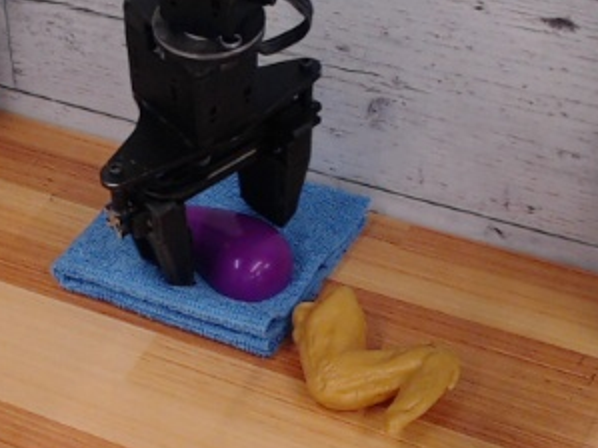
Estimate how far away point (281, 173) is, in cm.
50.3
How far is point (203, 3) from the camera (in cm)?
41.5
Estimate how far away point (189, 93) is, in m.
0.444
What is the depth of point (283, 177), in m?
0.503
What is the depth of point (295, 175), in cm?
50.1
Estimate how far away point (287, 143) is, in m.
0.486
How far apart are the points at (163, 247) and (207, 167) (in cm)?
3.6
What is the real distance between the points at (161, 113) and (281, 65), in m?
0.054
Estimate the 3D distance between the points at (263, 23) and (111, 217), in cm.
9.4
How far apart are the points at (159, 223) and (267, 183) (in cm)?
7.3
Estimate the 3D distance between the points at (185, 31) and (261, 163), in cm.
9.6
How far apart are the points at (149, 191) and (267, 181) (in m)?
0.073
